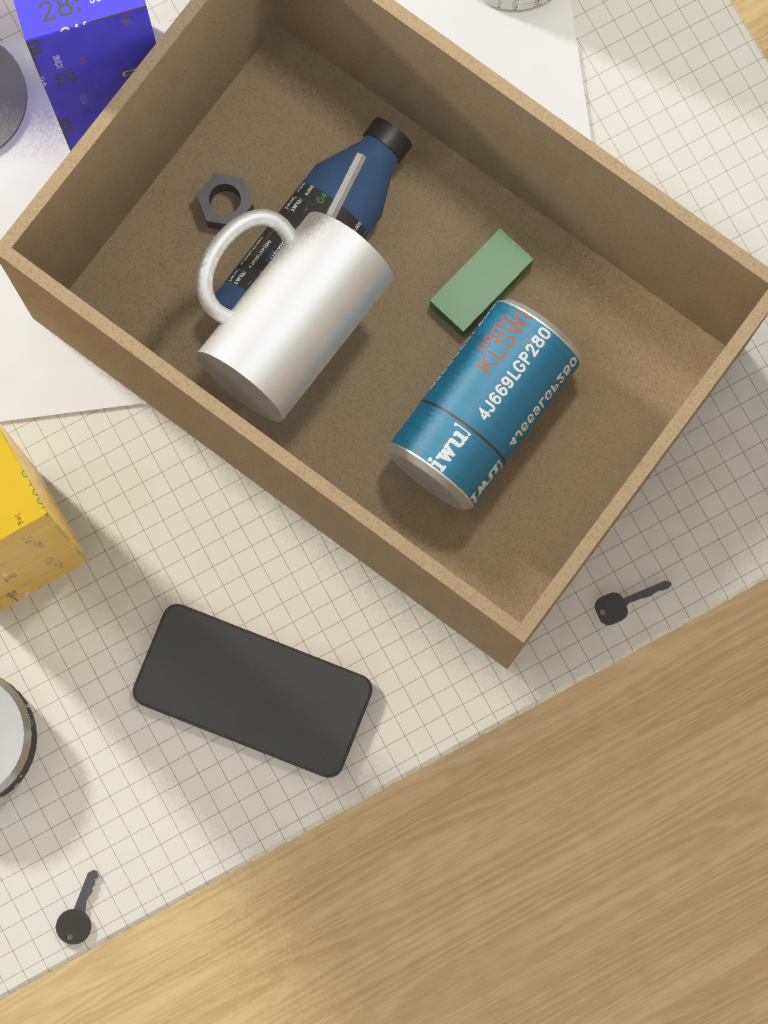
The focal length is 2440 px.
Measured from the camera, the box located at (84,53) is 4.7 feet away.
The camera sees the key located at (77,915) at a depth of 5.0 feet.
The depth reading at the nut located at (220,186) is 5.2 feet.
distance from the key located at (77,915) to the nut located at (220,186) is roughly 1.5 feet
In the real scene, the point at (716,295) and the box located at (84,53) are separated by 1.3 feet, point to point.
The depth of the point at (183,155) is 5.2 feet.
